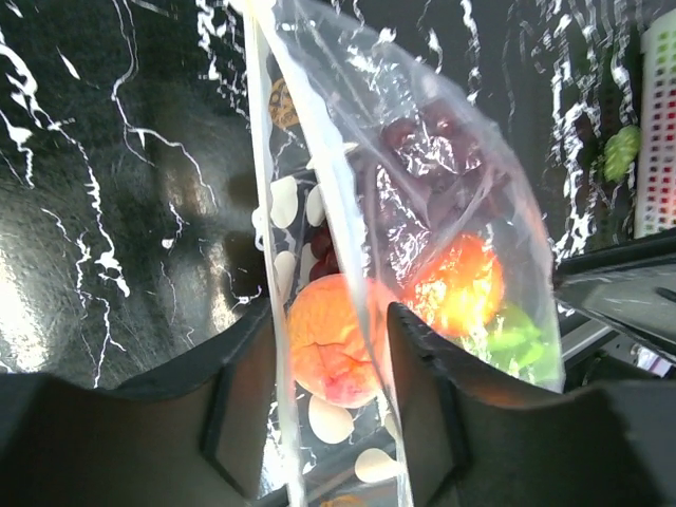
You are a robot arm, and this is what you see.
the orange at (332,364) camera distance (metres) = 0.191
left/right shift for the bag at (388,152) (metres; positive means right) = 0.033
the bag at (388,152) distance along gripper axis (metres) = 0.148
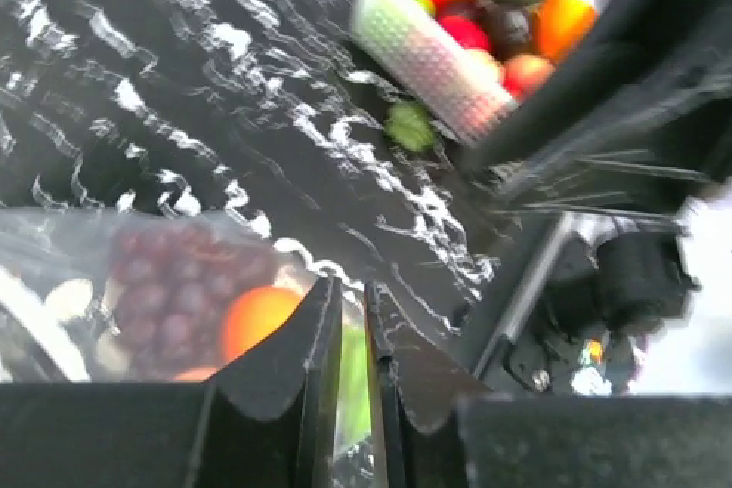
the orange at (258,314) camera distance (metres) = 0.423
left/right shift for the orange at (258,314) (metres; positive means right) = -0.074
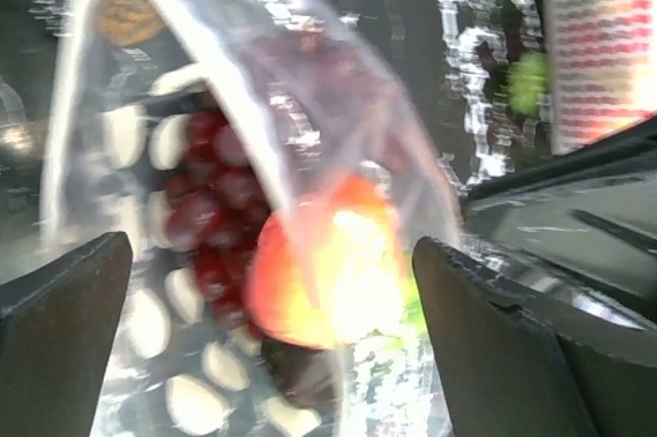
the bag at (244,408) camera distance (metres) = 0.332
left/right shift for the bag at (244,408) (metres; use signs: + is right) = -0.020
